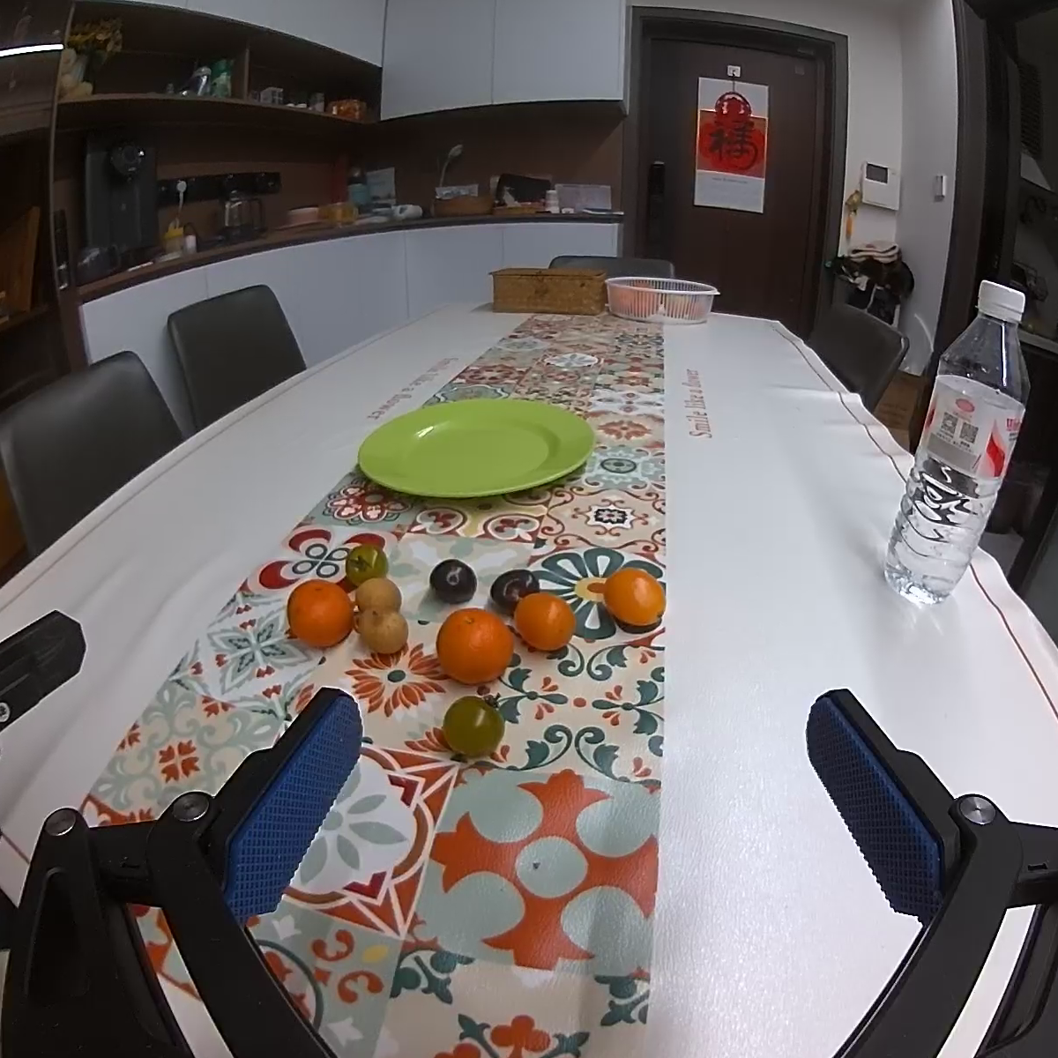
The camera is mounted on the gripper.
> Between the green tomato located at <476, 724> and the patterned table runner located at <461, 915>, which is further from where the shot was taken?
The green tomato is farther.
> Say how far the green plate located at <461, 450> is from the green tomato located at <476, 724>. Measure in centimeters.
Just about 33.0 centimeters.
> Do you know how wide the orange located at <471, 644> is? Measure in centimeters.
That'd be about 3.8 centimeters.
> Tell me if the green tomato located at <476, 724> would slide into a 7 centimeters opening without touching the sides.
Yes
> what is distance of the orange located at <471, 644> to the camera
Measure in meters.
0.258 meters.
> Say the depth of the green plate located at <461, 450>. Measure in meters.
0.505 meters or so.
